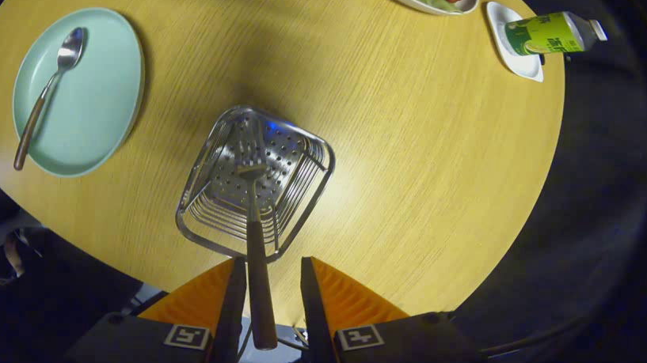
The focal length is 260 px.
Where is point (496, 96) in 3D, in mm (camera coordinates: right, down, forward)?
(243, -122, 279)

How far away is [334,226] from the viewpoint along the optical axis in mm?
278

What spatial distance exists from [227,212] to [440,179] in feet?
0.80

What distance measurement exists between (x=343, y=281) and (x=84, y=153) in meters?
0.30

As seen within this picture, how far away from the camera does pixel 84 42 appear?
15.3 centimetres

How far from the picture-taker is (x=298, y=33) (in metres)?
0.22

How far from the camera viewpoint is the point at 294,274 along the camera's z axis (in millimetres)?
287

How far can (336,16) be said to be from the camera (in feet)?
0.72

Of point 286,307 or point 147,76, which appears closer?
point 147,76

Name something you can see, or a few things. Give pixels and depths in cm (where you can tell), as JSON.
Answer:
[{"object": "fork", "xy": [259, 247]}, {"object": "pale green plate", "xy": [98, 105], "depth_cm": 18.9}, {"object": "wire cutlery holder", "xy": [298, 184]}, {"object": "green bottle", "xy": [549, 34]}, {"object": "round wooden table", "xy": [399, 129], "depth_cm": 26.4}, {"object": "spoon", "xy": [47, 93]}]

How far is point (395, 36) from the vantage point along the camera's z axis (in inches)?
9.35

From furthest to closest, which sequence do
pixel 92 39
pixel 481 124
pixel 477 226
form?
pixel 477 226 → pixel 481 124 → pixel 92 39

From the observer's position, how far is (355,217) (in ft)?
0.92

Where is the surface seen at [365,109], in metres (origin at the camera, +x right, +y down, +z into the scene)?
(0.044, -0.082, 0.252)

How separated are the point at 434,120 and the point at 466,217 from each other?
158 mm

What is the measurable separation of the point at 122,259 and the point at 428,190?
0.39 metres

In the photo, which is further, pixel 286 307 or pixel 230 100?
pixel 286 307

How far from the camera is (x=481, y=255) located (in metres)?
0.34
